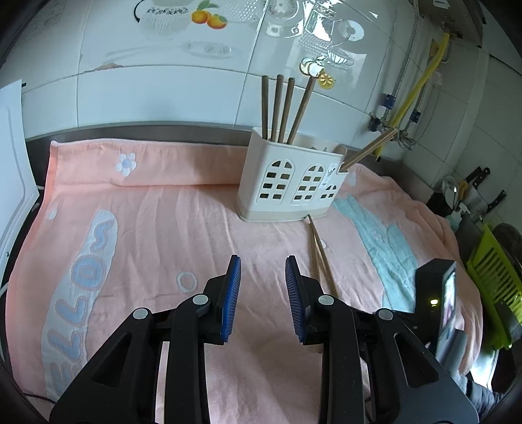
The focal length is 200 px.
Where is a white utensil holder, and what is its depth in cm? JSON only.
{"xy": [287, 183], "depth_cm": 30.7}
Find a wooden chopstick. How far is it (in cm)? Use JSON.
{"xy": [280, 77], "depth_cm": 16.9}
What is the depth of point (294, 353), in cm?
18.2
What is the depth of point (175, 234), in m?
0.271
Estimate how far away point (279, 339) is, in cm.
19.3
